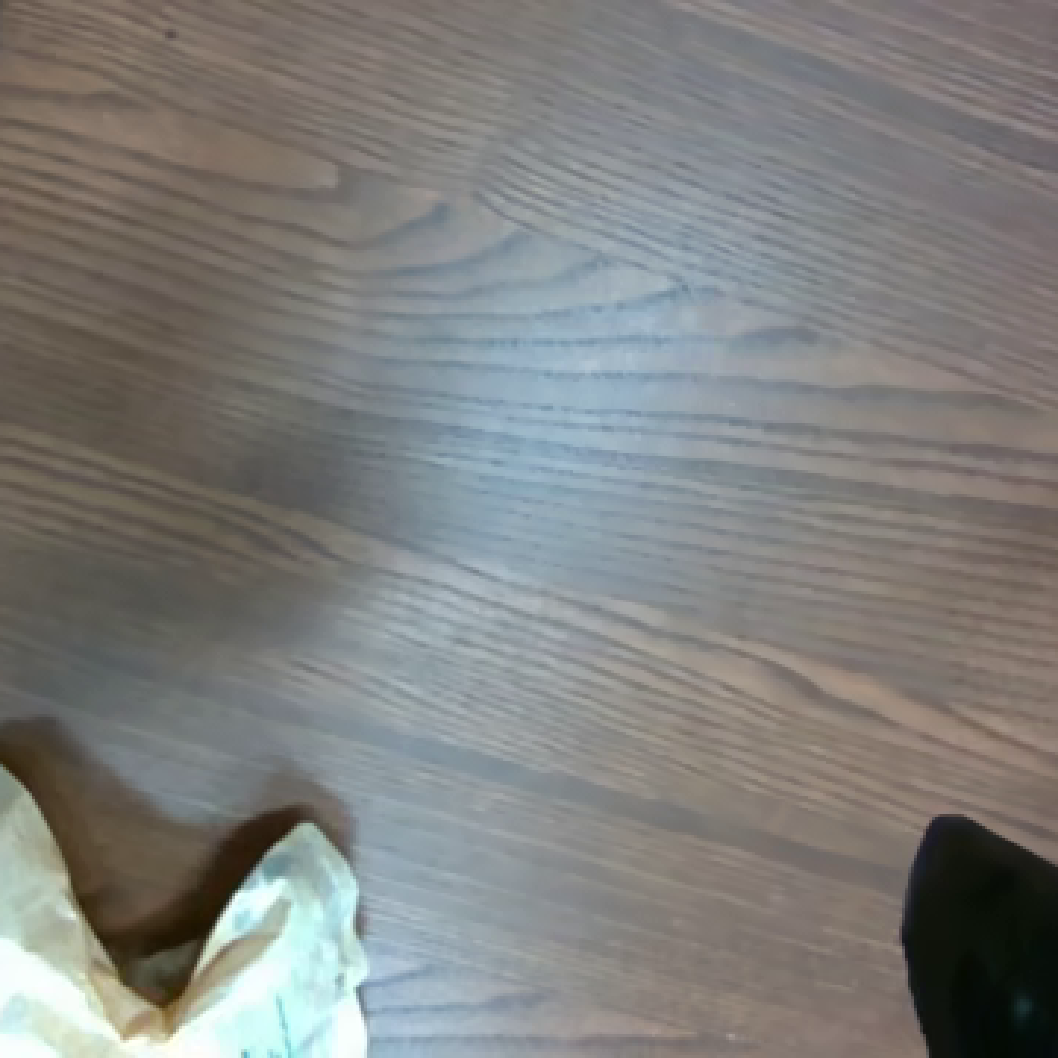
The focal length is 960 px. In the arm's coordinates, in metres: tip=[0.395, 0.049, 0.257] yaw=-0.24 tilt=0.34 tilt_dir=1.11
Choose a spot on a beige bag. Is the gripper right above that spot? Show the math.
Beige bag: pixel (10, 988)
Spot straight below the gripper: (335, 535)
Gap right in the picture ≈ -0.107 m
Gap up in the picture ≈ -0.144 m
Picture right, in the arm's axes = (cos(yaw), sin(yaw)) = (cos(-0.24), sin(-0.24)) = (0.971, -0.238)
Picture up, in the arm's axes = (-sin(yaw), cos(yaw)) = (0.238, 0.971)
Move = gap right · picture right + gap up · picture up = -0.107 · (0.971, -0.238) + (-0.144) · (0.238, 0.971) = (-0.138, -0.114) m
Target = tip + move = (0.395, 0.049) + (-0.138, -0.114) = (0.257, -0.065) m
Length of the move = √((-0.138)² + (-0.114)²) = 0.179 m
Lined up (within 0.02 m)? 0.179 ≥ 0.02, so no
